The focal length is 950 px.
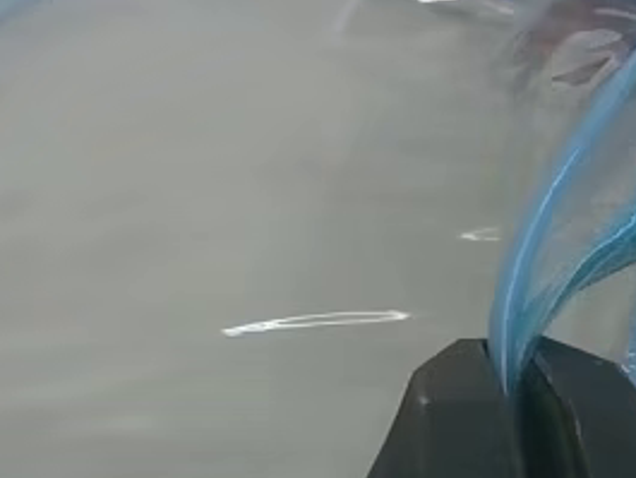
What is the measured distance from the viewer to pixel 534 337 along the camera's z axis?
3.44 inches

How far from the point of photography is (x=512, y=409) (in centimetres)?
7.9

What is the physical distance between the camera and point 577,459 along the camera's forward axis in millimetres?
67

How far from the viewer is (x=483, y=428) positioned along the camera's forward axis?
0.07 meters

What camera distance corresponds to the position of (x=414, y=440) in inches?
2.82

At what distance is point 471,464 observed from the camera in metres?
0.07

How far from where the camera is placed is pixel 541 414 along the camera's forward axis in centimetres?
7.5
